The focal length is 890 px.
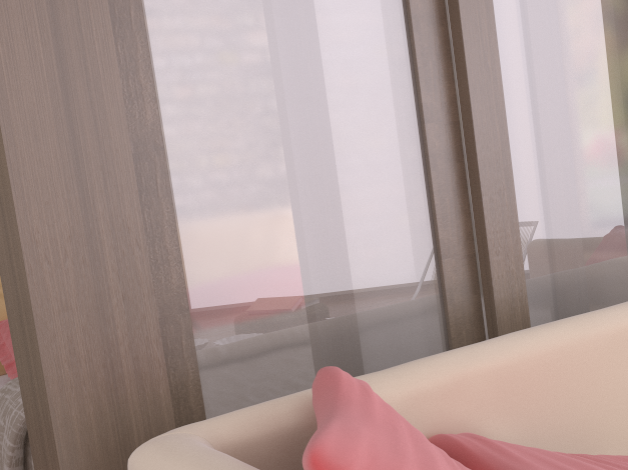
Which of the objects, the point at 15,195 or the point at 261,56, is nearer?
the point at 15,195

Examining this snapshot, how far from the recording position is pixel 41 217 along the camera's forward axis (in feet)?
4.63

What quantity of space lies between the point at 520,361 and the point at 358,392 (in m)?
0.44

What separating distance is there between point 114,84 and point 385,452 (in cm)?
77

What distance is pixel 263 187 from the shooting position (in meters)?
1.75

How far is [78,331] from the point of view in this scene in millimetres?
1435

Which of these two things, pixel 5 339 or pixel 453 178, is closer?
pixel 453 178

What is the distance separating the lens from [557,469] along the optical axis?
51.2 inches

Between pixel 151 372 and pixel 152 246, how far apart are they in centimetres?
24

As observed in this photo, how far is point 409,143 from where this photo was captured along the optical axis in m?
1.93

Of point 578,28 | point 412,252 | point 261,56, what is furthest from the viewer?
point 578,28

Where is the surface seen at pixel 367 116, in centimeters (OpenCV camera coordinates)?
(11, -25, 187)

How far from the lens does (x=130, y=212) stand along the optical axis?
148 centimetres

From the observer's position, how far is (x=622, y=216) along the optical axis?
7.24 ft

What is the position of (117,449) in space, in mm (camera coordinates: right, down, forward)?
(-323, 354, 1461)

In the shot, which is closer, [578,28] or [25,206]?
[25,206]

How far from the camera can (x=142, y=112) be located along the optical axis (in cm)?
161

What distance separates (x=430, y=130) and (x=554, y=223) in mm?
399

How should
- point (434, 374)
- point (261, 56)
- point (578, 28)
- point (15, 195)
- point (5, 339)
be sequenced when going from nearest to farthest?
point (15, 195) < point (434, 374) < point (261, 56) < point (578, 28) < point (5, 339)

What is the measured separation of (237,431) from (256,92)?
0.71 metres

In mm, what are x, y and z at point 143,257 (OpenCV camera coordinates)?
(-284, 38, 1494)

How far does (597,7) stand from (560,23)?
0.14 meters

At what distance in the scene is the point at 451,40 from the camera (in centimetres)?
204
